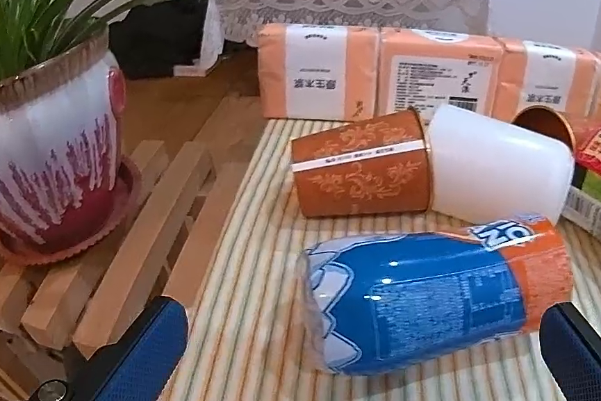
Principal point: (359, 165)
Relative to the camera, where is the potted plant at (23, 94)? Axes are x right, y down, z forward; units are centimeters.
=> (-19.9, -4.6, 18.9)
